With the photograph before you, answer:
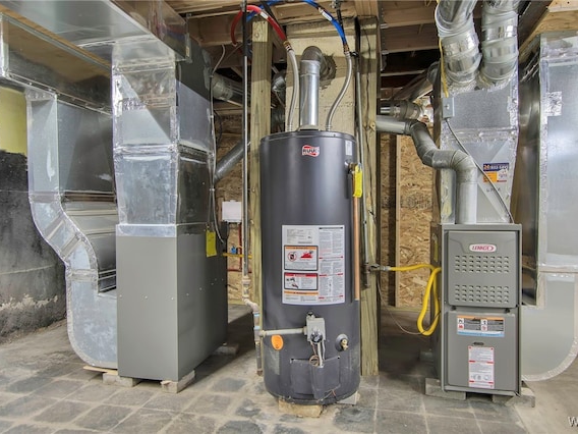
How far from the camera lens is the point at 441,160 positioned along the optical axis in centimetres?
225

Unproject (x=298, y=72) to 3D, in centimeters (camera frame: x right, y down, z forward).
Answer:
(6, -88, 225)

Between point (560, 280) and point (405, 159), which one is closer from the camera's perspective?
point (560, 280)

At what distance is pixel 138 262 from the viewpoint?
7.94 feet

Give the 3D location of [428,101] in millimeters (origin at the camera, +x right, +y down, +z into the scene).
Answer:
(1472, -1213, 3800)

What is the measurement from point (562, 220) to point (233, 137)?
3.64 m

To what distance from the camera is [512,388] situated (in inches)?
81.1

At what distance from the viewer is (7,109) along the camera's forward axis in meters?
3.48

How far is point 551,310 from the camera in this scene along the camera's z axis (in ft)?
7.04

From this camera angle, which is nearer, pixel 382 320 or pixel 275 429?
pixel 275 429

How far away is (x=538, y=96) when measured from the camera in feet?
7.23

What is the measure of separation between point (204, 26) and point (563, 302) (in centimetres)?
307

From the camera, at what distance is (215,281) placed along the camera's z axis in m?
2.85

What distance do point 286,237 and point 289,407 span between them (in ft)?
3.22

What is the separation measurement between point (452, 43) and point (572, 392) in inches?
91.0

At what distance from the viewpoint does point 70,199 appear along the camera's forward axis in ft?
9.02

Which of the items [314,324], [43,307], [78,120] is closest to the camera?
[314,324]

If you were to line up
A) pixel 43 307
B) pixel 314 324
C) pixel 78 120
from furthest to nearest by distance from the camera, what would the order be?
pixel 43 307, pixel 78 120, pixel 314 324

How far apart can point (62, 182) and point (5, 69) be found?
2.52ft

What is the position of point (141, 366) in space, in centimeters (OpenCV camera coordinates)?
(-95, 97, 243)

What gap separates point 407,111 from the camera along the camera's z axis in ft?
10.4

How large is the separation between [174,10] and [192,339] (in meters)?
2.13
